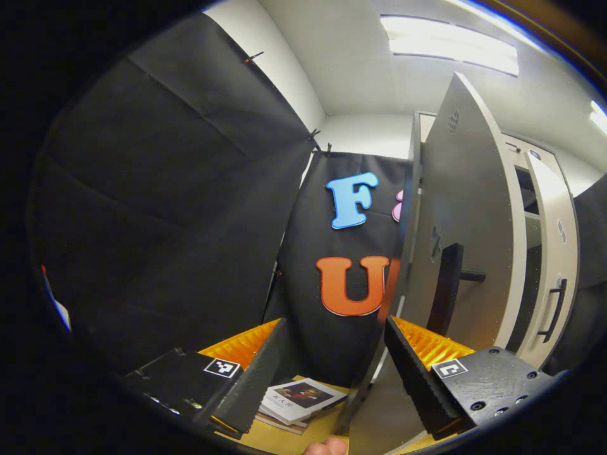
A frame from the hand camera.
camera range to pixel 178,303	48 cm.
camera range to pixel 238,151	62 cm.
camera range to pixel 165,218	45 cm.
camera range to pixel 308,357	69 cm.
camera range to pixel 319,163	109 cm.
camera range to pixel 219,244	61 cm.
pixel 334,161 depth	109 cm.
